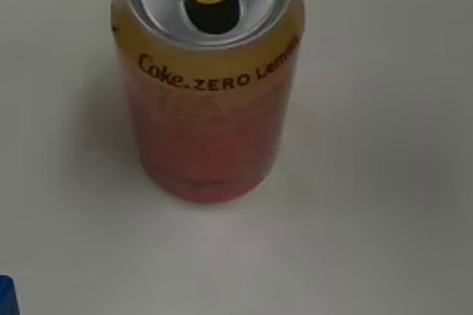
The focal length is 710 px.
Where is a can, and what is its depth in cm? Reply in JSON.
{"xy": [207, 38], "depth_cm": 22.3}
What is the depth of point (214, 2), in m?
0.23
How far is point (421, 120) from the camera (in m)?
0.35
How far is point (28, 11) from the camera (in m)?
0.37
